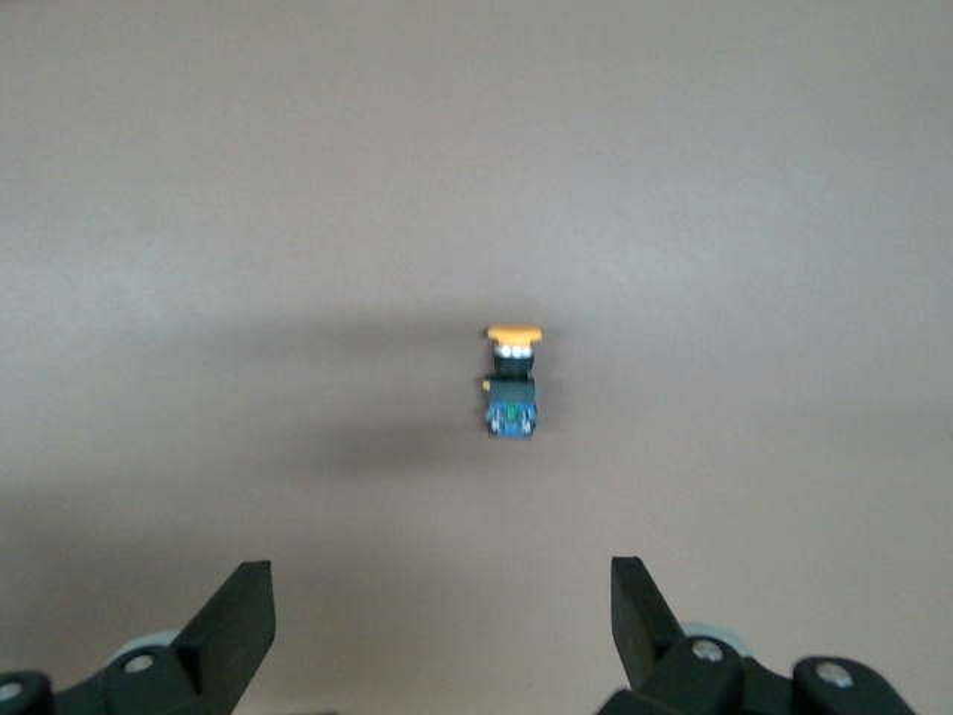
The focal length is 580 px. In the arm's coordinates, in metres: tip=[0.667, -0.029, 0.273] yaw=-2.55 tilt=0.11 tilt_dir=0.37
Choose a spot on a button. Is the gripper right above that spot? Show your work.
Button: pixel (511, 383)
Where the gripper would land: (497, 412)
Error right in the picture: about 0.009 m
Error up in the picture: about 0.018 m
Picture right, in the arm's axes = (cos(yaw), sin(yaw)) = (cos(-2.55), sin(-2.55)) = (-0.830, -0.558)
Picture up, in the arm's axes = (-sin(yaw), cos(yaw)) = (0.558, -0.830)
Move = error right * picture right + error up * picture up = 0.009 * (-0.830, -0.558) + 0.018 * (0.558, -0.830) = (0.003, -0.020) m
Goal = tip + move = (0.667, -0.029) + (0.003, -0.020) = (0.670, -0.049) m
Distance to move = sqrt(0.003^2 + (-0.020)^2) = 0.02022 m
Lined up (within 0.02 m)? 0.02022 >= 0.02, so no
